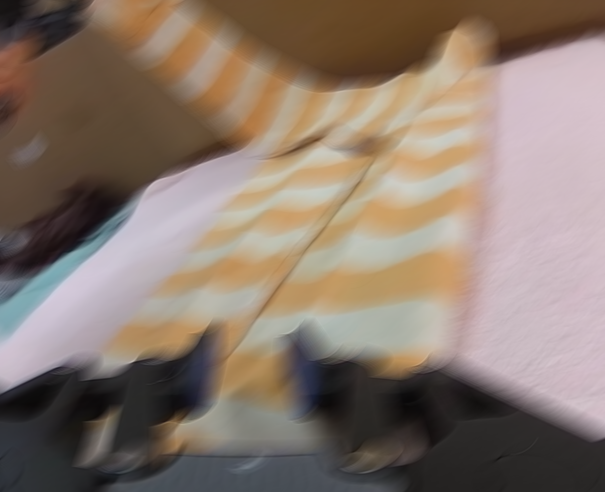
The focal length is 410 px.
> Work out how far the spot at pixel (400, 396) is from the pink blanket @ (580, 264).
0.083 m.
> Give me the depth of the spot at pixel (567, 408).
0.087 m.
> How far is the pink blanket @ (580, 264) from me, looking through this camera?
0.117 m.
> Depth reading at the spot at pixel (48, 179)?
0.824 m.
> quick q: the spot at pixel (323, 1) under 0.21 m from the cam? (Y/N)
N.
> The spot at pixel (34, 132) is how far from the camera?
0.728 m.
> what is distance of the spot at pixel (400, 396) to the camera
0.087 m.
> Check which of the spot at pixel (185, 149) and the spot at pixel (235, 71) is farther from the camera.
The spot at pixel (185, 149).
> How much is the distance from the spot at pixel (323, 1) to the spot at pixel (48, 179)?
0.755 m.
